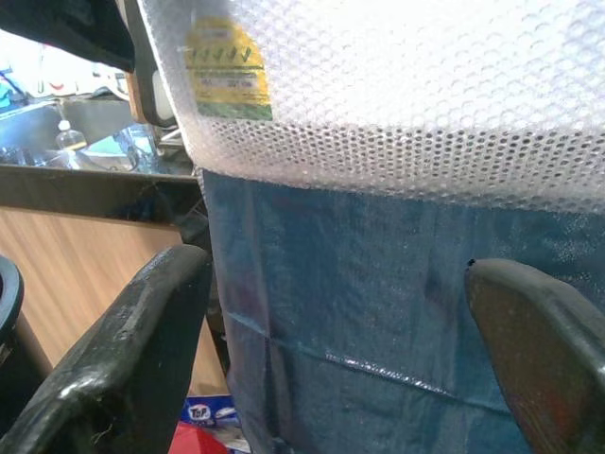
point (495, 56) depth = 0.229 m.
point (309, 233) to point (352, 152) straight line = 0.097 m.
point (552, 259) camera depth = 0.300 m.
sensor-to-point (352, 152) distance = 0.307 m.
